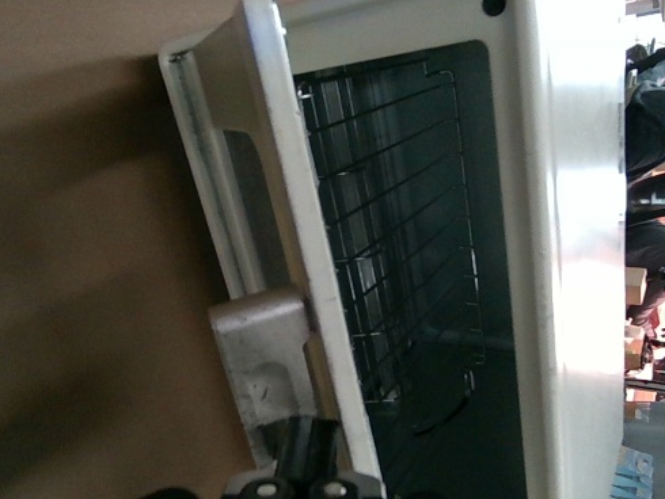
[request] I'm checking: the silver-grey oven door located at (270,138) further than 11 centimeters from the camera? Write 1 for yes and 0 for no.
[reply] 1
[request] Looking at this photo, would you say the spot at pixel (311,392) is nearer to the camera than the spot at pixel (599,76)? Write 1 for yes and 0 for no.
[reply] 1
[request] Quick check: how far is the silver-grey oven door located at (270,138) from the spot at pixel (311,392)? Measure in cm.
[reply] 7.4
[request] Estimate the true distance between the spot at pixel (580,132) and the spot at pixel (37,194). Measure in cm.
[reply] 24.1
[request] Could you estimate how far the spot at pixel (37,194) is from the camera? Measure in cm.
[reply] 24.5
